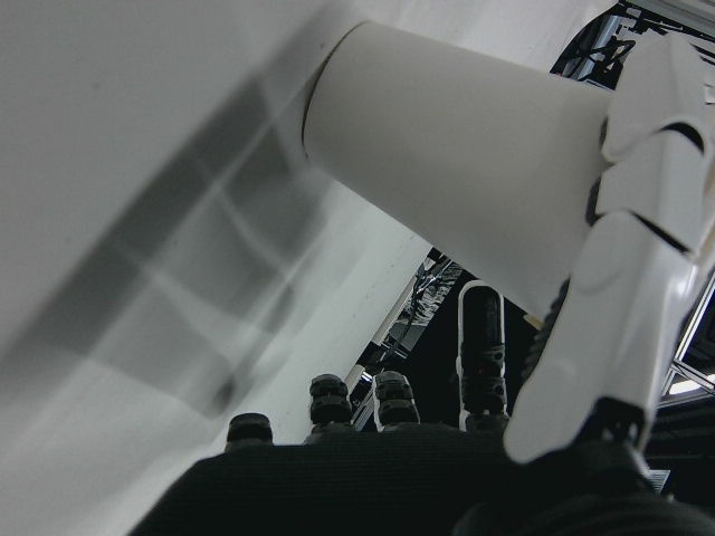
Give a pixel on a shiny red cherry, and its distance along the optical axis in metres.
shiny red cherry not found
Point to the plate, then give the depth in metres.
plate not found
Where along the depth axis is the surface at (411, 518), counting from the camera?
about 0.080 m
